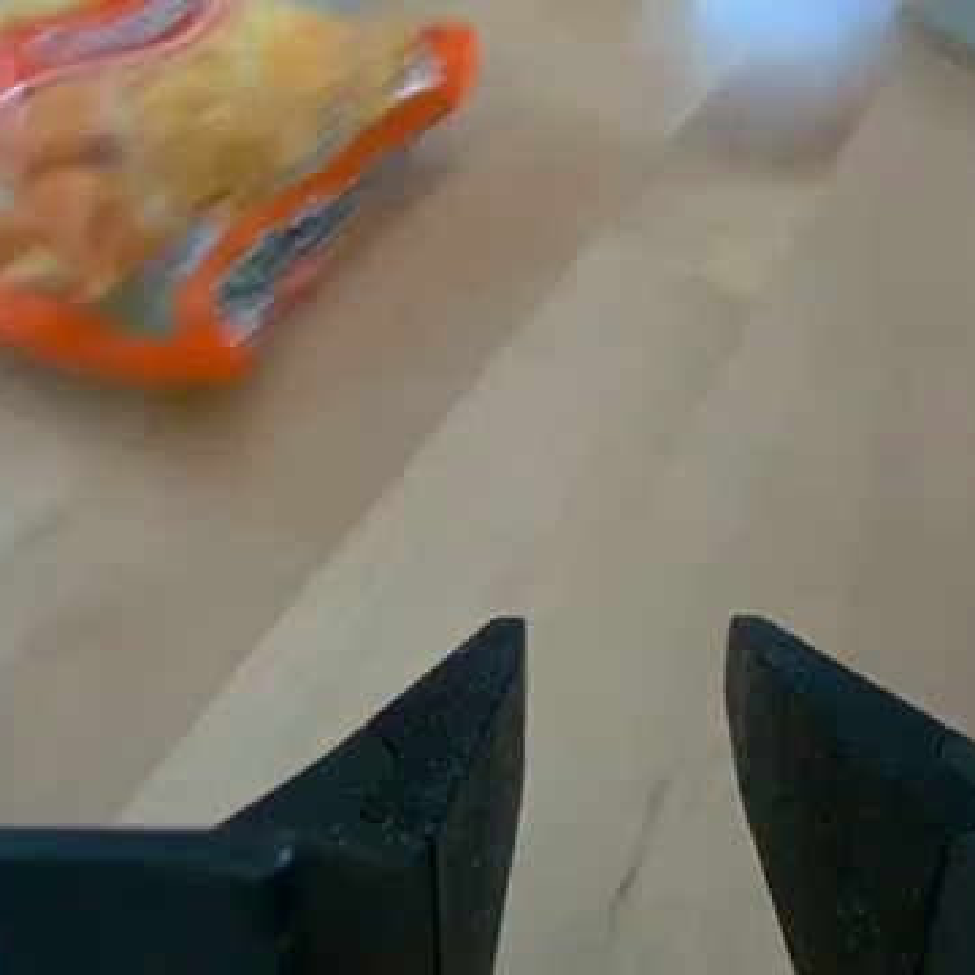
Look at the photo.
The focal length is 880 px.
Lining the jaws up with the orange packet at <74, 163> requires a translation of 4 inches left and 2 inches up.
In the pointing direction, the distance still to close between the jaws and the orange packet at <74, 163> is 3 inches.
